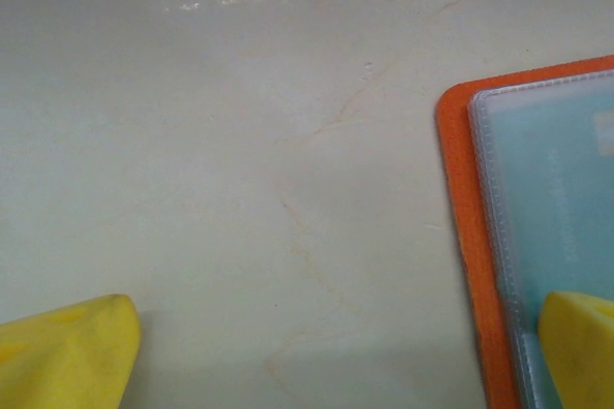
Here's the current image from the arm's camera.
In the wrist camera image, the vertical offset of the teal credit card from the gripper's pointing line is 3.1 cm up.
Looking down the gripper's axis, the fingertips are behind the teal credit card by 2.4 cm.
Lining my fingers up with the teal credit card takes a sideways move of 5.8 cm to the right.
